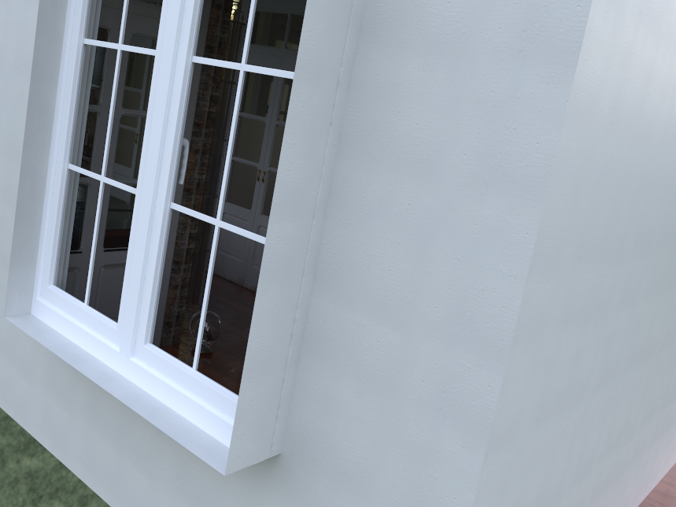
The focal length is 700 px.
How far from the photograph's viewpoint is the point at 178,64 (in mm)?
2499

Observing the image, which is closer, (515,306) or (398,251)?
(515,306)

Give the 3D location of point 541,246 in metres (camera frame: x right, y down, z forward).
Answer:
(0.54, -0.02, 1.87)

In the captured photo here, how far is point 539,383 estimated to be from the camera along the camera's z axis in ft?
7.09

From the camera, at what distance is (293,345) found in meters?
2.33

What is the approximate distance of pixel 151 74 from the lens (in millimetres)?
4219

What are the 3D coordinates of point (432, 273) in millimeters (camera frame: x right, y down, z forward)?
(272, 57, 2030)

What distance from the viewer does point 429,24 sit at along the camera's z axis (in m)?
1.98

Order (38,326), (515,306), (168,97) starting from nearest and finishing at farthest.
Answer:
1. (515,306)
2. (168,97)
3. (38,326)

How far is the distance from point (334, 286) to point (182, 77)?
960 mm

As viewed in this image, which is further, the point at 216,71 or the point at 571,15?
the point at 216,71

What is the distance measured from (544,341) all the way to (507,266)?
1.14ft

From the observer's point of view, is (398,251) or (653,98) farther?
(653,98)

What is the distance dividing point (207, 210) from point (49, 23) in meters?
2.09

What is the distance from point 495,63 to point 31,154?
6.86ft

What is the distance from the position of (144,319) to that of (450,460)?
1.30 metres

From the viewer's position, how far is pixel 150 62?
4189 millimetres

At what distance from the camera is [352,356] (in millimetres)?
2230

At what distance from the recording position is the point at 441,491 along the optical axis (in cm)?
206

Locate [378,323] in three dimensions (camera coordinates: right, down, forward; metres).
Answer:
(0.12, 0.21, 2.16)

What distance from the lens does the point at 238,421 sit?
2.22m

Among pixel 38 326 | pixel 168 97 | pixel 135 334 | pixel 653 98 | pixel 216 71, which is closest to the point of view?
pixel 653 98

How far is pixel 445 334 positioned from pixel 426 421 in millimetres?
270
